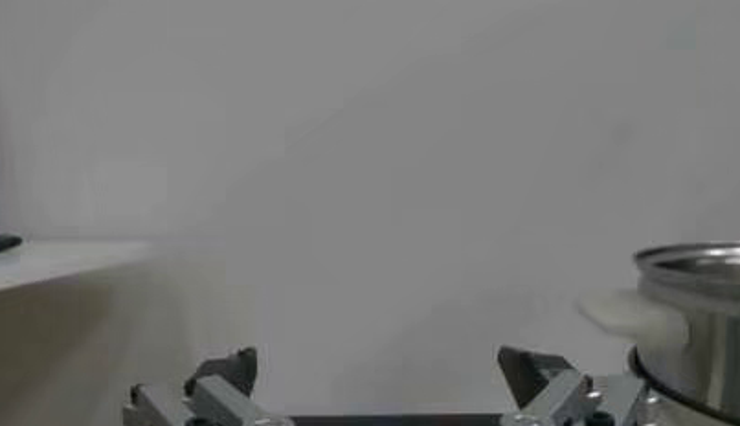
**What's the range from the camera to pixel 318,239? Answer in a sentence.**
Along the camera's viewing axis, pixel 318,239 is 69.5 cm out.

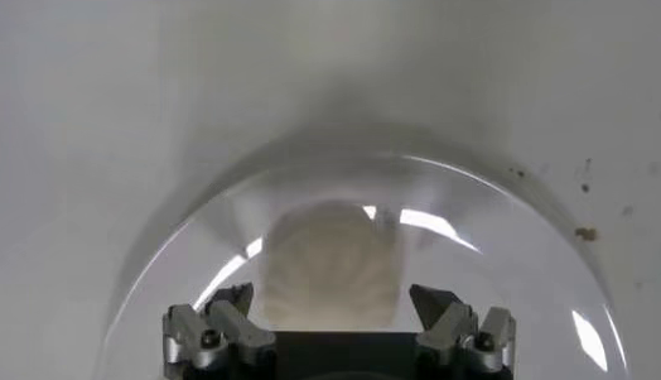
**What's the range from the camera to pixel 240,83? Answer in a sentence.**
Along the camera's viewing axis, pixel 240,83 is 26.2 cm out.

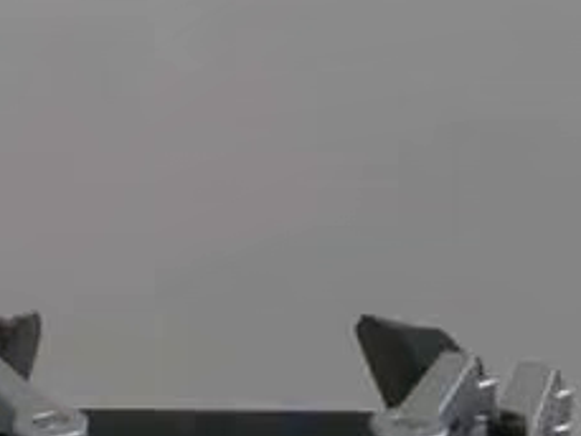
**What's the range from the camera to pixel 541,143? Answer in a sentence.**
Along the camera's viewing axis, pixel 541,143 is 54.6 cm out.

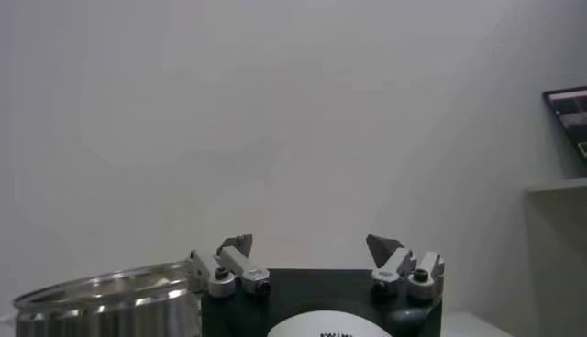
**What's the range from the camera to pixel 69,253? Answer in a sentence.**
Along the camera's viewing axis, pixel 69,253 is 74.0 cm out.

